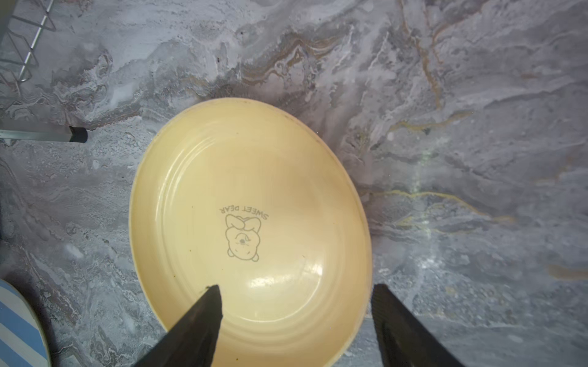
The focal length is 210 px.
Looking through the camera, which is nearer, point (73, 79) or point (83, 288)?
point (73, 79)

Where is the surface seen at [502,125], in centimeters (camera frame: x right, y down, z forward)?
(12.0, -2.9, 12.0)

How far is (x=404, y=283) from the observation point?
0.471 ft

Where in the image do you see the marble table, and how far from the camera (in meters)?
(477, 159), 0.125 meters

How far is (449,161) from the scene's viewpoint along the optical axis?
12.9 centimetres

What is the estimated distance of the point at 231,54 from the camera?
16.8 cm

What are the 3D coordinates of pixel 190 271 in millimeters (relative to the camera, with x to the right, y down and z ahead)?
(-101, 83, 197)

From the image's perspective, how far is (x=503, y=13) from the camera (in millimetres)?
115

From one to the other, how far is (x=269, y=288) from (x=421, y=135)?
15.7 cm

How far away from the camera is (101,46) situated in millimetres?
210

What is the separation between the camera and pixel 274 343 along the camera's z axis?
0.548 ft

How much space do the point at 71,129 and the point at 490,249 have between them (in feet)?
1.249

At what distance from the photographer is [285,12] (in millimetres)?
152

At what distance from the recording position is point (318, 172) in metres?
0.146

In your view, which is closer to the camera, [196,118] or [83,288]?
[196,118]

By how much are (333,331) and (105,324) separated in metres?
0.284

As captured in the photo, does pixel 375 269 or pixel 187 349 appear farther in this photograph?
pixel 375 269

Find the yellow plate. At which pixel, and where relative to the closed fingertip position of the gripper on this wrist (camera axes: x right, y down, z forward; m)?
[248, 190], offset (-0.038, -0.041, 0.076)

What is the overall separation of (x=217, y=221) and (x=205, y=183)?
33 mm
